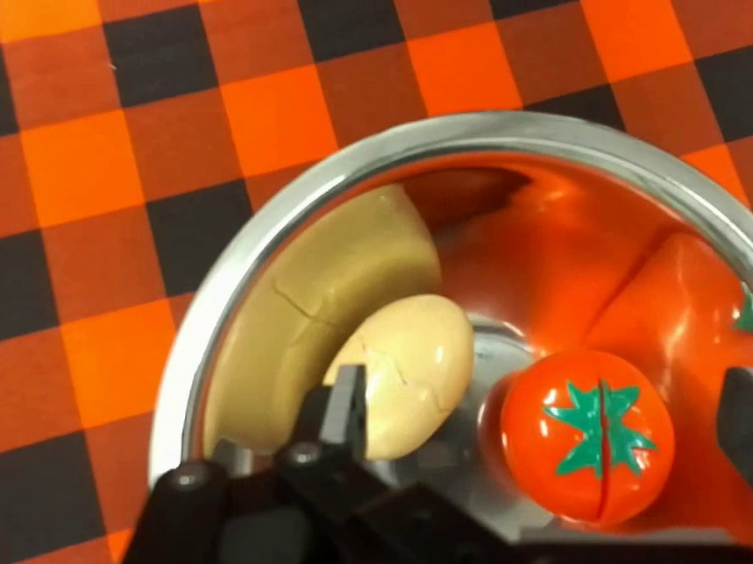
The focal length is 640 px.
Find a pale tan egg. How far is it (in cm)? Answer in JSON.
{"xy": [419, 372], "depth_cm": 21.2}
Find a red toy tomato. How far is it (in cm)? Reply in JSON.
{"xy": [588, 438], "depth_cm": 21.5}
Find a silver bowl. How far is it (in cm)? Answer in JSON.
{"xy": [506, 131], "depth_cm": 19.6}
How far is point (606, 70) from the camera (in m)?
0.287
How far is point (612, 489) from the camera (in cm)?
21.5
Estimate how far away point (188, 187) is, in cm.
26.7
